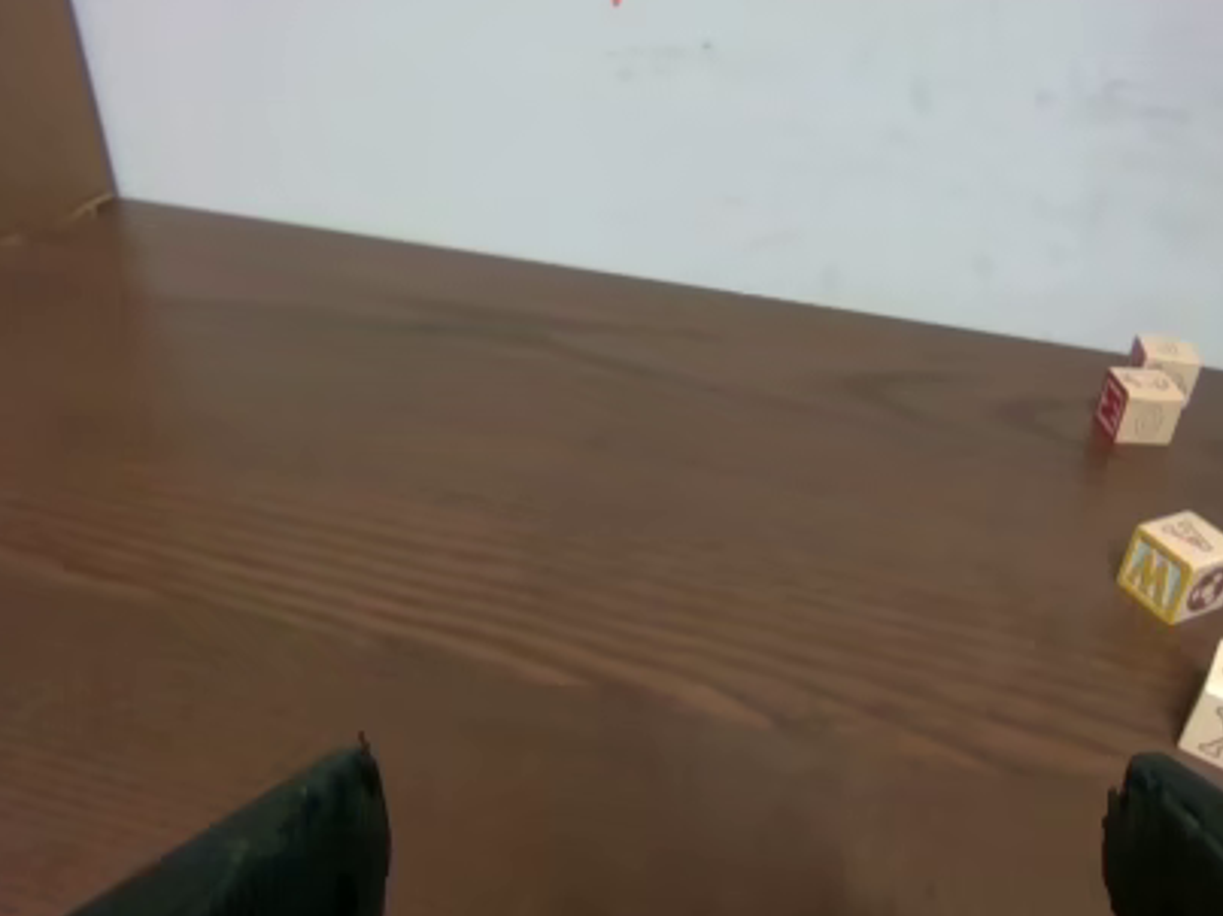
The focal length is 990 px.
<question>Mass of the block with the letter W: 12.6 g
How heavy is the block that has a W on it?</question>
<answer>12.6 g</answer>
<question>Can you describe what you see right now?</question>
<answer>I see a few small toy blocks with printed letters and pictures at the right side of a mostly empty surface, with my dark gripper tips at the bottom of the view.</answer>
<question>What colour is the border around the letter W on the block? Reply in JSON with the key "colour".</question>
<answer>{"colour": "yellow"}</answer>
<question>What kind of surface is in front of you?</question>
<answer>It is a dark brown surface with a wood grain.</answer>
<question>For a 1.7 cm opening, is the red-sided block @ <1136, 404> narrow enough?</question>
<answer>no</answer>
